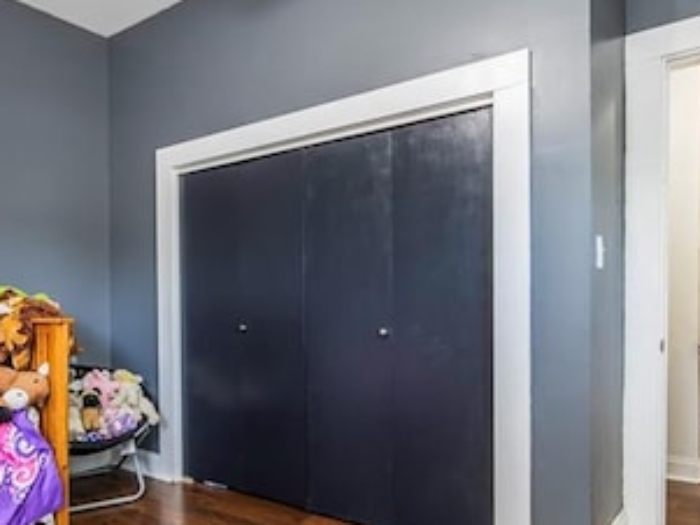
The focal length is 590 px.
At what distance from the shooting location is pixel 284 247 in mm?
2758

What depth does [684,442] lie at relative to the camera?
11.8 ft

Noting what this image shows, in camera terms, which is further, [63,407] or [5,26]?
[5,26]

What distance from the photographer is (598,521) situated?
211cm

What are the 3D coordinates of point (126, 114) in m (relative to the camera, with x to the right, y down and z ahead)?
(-1.35, -0.87, 3.38)

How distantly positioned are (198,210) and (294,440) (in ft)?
4.24

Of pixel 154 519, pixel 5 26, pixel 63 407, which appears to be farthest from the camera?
pixel 5 26

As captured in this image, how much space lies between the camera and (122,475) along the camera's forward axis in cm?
318

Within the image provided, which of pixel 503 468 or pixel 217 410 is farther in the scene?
pixel 217 410

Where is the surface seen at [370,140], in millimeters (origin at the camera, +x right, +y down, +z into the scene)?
(61, -505, 2538)

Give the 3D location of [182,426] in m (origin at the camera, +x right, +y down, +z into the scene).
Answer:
(-0.93, 0.89, 3.07)

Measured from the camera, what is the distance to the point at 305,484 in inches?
104

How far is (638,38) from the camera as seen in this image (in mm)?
2574

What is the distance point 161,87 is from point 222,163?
0.67 m

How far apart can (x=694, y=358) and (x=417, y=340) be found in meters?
2.14

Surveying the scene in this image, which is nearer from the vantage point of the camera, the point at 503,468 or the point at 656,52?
the point at 503,468

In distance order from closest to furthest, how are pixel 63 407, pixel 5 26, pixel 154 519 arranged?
pixel 63 407, pixel 154 519, pixel 5 26

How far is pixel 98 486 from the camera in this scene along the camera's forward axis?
2949 mm

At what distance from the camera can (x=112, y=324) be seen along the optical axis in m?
3.39

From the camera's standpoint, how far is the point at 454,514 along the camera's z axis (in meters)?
2.28

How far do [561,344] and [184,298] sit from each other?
75.0 inches

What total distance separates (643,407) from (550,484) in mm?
671

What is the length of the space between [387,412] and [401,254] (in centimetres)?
65
